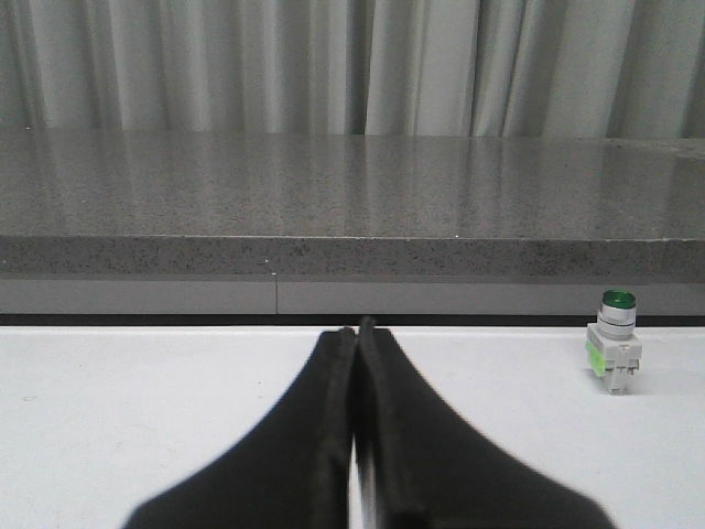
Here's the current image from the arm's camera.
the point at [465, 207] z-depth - 60.6 cm
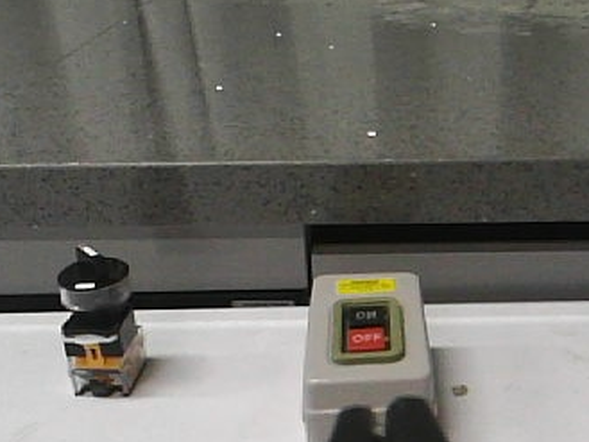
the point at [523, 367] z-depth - 47.2 cm
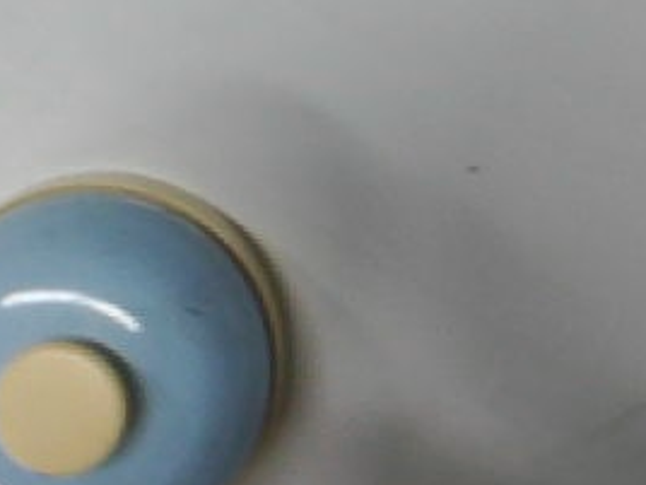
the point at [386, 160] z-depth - 20.4 cm
